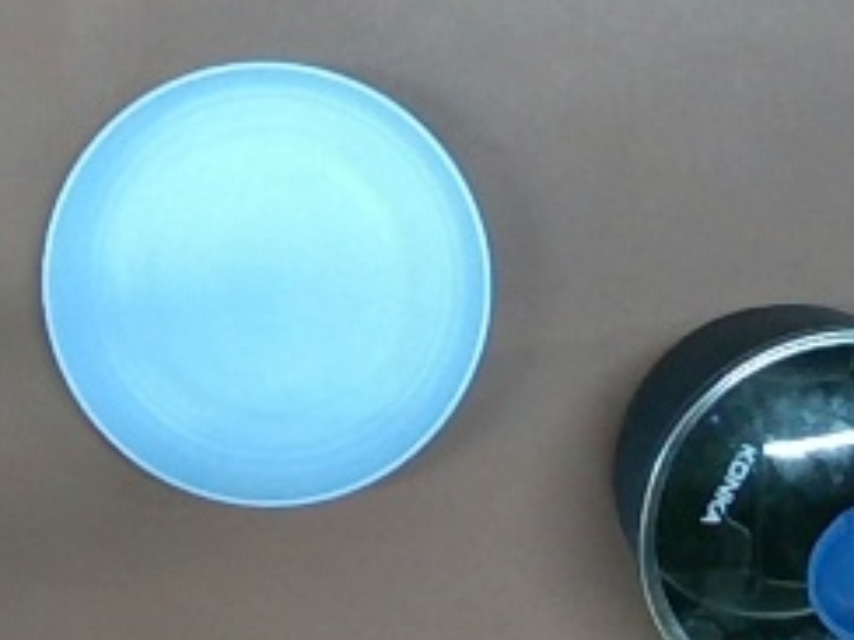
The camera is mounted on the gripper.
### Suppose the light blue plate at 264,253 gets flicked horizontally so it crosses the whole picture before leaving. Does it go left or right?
right

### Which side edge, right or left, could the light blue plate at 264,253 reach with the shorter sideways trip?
left

